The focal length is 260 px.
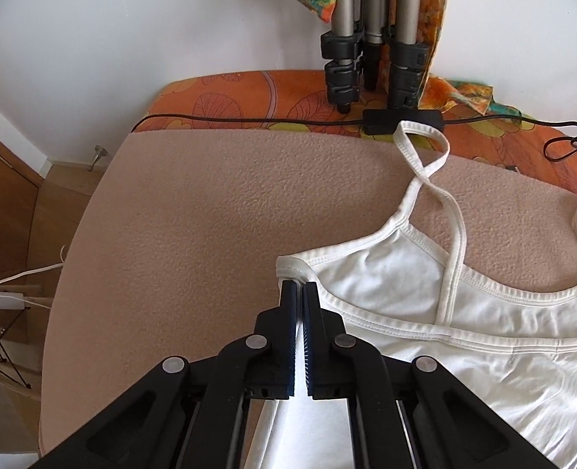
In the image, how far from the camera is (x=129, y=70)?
289 mm

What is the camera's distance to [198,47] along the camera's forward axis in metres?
0.239

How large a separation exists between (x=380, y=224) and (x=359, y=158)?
0.185 feet

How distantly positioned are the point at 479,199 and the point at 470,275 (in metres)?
0.061

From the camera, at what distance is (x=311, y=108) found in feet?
0.721

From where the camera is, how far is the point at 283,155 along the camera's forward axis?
8.01 inches

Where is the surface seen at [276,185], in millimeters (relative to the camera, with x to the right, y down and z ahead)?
(-9, -37, 194)

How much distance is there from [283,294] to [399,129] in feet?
0.465

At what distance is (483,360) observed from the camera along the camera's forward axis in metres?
0.114

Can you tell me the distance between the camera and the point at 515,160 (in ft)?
0.523

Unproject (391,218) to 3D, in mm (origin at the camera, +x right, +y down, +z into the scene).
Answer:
(66, -10, 159)

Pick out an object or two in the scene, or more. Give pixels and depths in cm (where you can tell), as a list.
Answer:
- beige mat [190,226]: 19.7 cm
- table [249,93]: 24.7 cm
- black power cord [249,121]

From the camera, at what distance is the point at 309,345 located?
8.0 centimetres

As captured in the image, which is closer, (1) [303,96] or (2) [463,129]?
(2) [463,129]

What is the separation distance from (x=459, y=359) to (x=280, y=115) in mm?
238

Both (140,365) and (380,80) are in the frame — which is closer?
(140,365)

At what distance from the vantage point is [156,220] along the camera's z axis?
0.208m

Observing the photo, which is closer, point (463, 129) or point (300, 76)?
point (463, 129)
